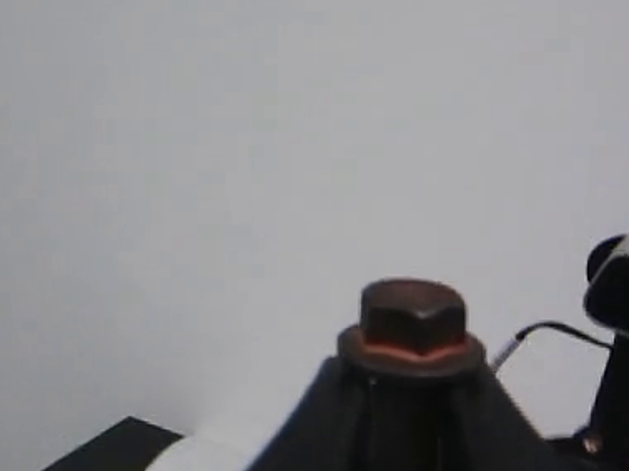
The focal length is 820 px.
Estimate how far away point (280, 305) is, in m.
0.71
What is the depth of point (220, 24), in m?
0.67
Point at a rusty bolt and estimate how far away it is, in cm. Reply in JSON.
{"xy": [415, 317], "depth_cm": 10.6}
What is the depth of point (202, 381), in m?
0.76
